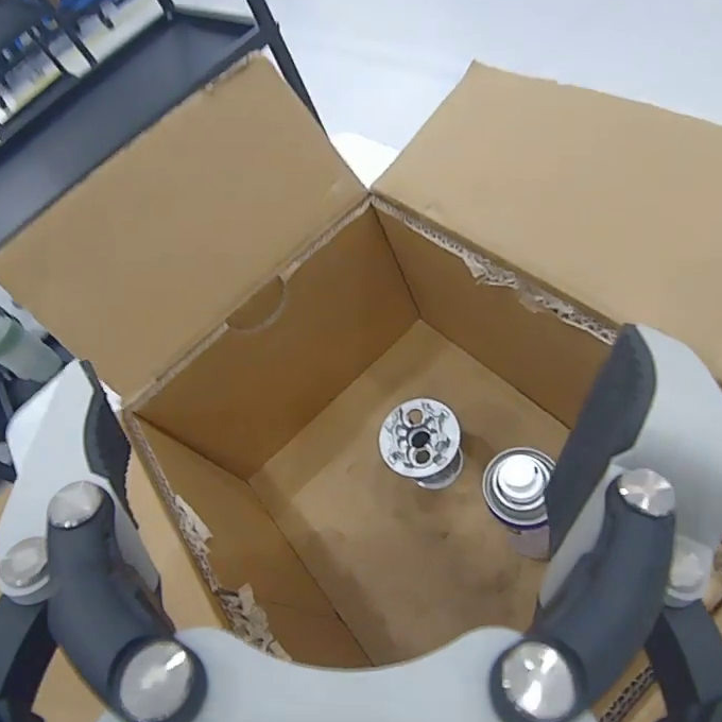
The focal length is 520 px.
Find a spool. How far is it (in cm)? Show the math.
Position in the image: (416, 439)
Endpoints: (420, 398), (420, 483)
Apparent size = 483 - 398 = 85 px
Real size ≈ 5.8 cm
Distance from the camera = focal length * real size / apparent size = 520 * 5.8 / 85 = 35.5 cm
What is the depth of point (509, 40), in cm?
173.2
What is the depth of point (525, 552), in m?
0.337
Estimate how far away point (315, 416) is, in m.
0.462
